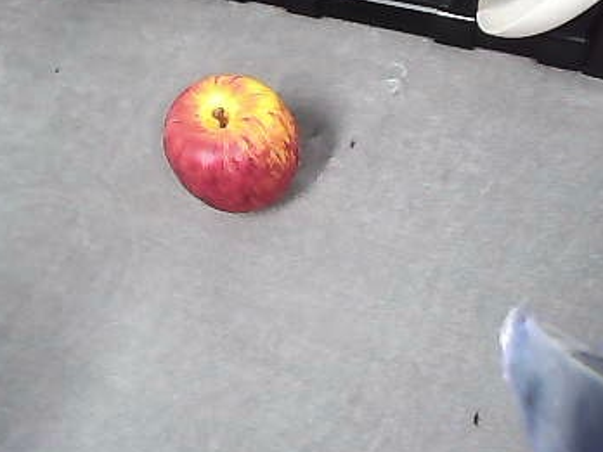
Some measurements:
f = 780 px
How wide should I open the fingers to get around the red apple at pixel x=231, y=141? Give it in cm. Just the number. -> 7.2
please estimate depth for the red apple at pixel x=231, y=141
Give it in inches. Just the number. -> 15.7
